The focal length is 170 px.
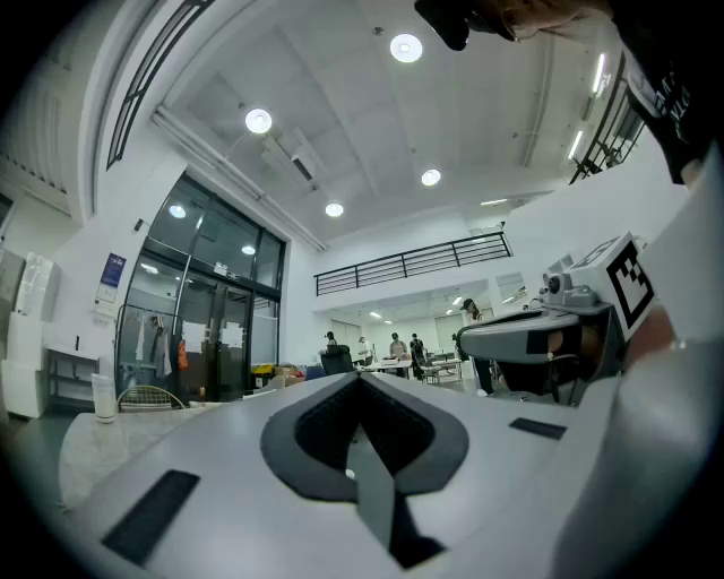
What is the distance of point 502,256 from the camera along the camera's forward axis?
3.953 meters

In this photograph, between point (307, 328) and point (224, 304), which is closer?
point (224, 304)

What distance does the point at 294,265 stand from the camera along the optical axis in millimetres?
5067

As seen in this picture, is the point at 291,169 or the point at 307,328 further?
the point at 307,328

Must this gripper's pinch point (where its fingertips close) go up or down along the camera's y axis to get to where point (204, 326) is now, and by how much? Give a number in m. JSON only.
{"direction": "down", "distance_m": 0.646}

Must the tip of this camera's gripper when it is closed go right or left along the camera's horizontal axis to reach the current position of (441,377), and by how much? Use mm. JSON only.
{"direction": "right", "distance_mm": 2353}

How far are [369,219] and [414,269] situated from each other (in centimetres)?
241.2

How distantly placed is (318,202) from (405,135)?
3.360 metres

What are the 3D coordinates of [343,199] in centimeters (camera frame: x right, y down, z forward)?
(-48.1, -305.1, 534.5)

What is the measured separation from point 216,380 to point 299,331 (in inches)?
96.89

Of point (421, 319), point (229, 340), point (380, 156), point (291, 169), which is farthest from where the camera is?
point (421, 319)

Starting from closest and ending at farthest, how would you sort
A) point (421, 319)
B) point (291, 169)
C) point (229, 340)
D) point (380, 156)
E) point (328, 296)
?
point (229, 340) < point (291, 169) < point (380, 156) < point (328, 296) < point (421, 319)

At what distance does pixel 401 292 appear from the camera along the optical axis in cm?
468.9

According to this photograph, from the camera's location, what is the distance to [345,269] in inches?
219.63

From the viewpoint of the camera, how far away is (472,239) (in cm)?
428.8

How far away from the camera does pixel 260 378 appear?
3.304 metres

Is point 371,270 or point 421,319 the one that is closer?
point 371,270

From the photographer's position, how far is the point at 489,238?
170.00 inches

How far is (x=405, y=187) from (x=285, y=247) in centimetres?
442.7

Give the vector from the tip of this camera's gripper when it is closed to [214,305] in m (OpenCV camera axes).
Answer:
(-2.918, 0.272, 2.760)

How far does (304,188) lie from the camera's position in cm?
470.2

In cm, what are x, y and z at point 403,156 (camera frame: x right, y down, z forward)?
(130.2, -381.3, 405.8)

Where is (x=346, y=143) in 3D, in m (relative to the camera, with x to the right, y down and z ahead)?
(-0.281, -3.812, 3.611)

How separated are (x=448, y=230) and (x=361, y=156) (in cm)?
334.3

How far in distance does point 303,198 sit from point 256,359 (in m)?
4.932

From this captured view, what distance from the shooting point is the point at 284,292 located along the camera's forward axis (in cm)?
463.9

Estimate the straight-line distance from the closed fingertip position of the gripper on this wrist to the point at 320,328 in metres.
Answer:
5.837
